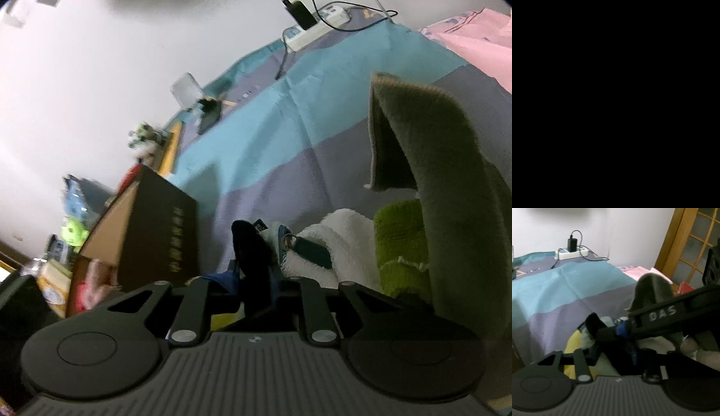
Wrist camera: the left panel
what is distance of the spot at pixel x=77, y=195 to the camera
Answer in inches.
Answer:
28.6 inches.
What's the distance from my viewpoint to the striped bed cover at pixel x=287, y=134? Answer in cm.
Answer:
31.0 centimeters.
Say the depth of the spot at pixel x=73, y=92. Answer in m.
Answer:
0.518 meters.
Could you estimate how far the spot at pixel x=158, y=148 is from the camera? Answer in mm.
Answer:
655 millimeters.
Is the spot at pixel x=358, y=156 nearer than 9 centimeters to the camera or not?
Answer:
No.
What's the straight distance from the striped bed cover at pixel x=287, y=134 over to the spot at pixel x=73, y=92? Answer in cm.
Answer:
70.4 centimeters.
